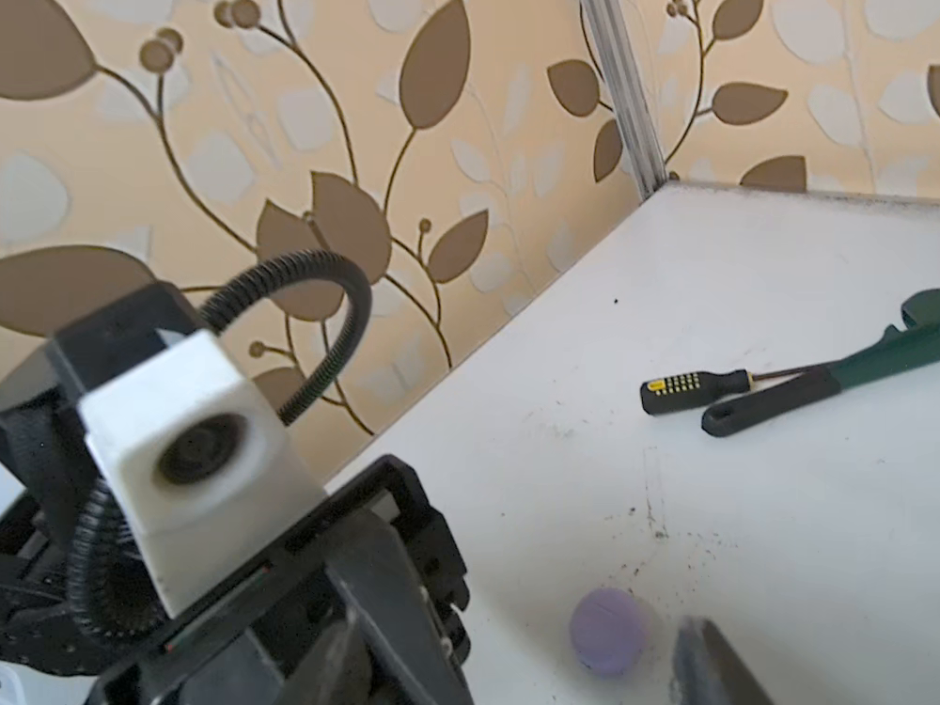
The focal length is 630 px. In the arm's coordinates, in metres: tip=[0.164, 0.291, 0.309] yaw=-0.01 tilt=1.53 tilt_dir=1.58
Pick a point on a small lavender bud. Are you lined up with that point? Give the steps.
Small lavender bud: pixel (609, 634)
Spot straight below the gripper: below the image
Gap right in the image ≈ -0.047 m
Gap up in the image ≈ 0.195 m
Image right, in the arm's axes = (cos(yaw), sin(yaw)) = (cos(-0.01), sin(-0.01)) = (1.000, -0.010)
Image up, in the arm's axes = (-sin(yaw), cos(yaw)) = (0.010, 1.000)
Move = gap right · image right + gap up · image up = -0.047 · (1.000, -0.010) + 0.195 · (0.010, 1.000) = (-0.045, 0.195) m
Goal = tip + move = (0.164, 0.291) + (-0.045, 0.195) = (0.119, 0.486) m
Distance to move = √((-0.045)² + 0.195²) = 0.200 m
Lined up (within 0.02 m)? 0.200 ≥ 0.02, so no
